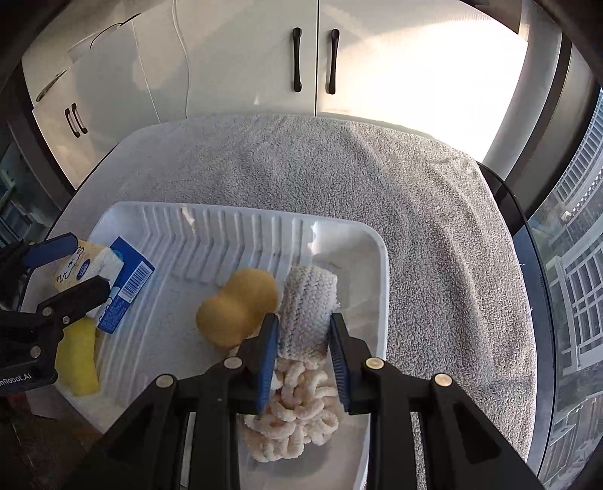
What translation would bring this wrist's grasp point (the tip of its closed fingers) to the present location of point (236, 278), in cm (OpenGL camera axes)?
(-4.0, 2.7, -0.5)

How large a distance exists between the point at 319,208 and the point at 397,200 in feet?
0.272

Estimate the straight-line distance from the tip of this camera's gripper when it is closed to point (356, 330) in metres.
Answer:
0.035

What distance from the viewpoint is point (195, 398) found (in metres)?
0.062

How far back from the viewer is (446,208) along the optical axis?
0.211 m

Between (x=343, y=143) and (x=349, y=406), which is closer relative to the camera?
(x=349, y=406)

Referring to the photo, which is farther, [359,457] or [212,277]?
[212,277]

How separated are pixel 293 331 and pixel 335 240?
0.081 meters

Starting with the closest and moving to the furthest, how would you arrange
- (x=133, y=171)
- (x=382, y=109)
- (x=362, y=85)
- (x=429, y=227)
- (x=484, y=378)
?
(x=484, y=378)
(x=429, y=227)
(x=133, y=171)
(x=362, y=85)
(x=382, y=109)

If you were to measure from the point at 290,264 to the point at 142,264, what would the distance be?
12.1 centimetres

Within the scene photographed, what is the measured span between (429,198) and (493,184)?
18.1 centimetres

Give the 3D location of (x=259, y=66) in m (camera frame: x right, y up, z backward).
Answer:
(-0.076, 0.350, -0.300)

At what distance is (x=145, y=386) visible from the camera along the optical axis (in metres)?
0.124

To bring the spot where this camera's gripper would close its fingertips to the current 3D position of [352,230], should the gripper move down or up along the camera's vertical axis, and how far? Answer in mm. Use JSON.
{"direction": "up", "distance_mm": 58}

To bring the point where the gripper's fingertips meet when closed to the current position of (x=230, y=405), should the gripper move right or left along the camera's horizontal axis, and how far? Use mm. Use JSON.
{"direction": "left", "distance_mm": 23}

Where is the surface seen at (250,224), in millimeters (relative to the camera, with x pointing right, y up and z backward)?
(-39, 28, -169)

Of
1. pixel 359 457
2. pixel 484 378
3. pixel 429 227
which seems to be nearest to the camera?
pixel 359 457

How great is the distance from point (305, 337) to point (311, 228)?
8.2cm

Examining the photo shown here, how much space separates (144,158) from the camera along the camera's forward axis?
10.77 inches

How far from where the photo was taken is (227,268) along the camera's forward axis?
0.572ft

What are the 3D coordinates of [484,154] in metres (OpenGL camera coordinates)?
(0.400, 0.235, -0.348)

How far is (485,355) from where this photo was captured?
132 mm

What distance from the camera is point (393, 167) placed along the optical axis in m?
0.244

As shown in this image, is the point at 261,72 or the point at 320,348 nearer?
the point at 320,348

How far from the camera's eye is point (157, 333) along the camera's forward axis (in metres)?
0.146

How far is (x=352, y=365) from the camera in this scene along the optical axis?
0.077 m

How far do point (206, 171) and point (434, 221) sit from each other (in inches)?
10.06
